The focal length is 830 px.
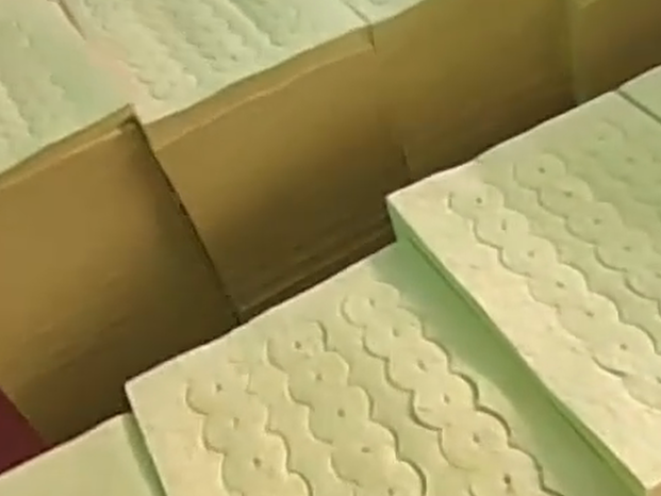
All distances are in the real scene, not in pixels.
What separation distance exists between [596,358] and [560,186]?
86mm

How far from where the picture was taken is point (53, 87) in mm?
414

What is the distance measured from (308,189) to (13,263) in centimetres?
14.3

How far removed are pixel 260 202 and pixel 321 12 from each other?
0.101m

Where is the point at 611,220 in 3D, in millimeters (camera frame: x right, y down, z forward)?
(109, -11, 308)

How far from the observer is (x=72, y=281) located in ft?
1.404

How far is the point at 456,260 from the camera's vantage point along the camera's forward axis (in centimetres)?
30.7

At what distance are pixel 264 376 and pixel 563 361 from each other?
0.106 meters

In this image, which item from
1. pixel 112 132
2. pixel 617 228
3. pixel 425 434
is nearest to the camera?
pixel 425 434

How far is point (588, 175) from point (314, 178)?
16.4 centimetres

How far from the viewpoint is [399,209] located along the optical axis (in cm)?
33.1

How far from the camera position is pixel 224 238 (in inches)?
17.02

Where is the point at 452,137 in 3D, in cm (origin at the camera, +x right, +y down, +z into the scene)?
(7.1, -6.4, 47.1)

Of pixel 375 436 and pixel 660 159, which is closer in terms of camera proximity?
pixel 375 436

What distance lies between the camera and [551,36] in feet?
1.493

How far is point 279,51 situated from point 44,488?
219 mm

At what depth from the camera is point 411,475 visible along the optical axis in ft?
0.853

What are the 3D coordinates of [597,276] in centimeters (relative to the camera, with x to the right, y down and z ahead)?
(9.8, 1.0, 29.1)

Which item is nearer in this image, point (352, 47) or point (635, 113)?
point (635, 113)

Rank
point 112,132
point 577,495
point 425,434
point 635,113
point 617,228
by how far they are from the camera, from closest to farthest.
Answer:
1. point 577,495
2. point 425,434
3. point 617,228
4. point 635,113
5. point 112,132

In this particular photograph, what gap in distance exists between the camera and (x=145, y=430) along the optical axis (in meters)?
0.297

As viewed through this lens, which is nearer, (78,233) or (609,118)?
(609,118)

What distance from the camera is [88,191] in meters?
0.403
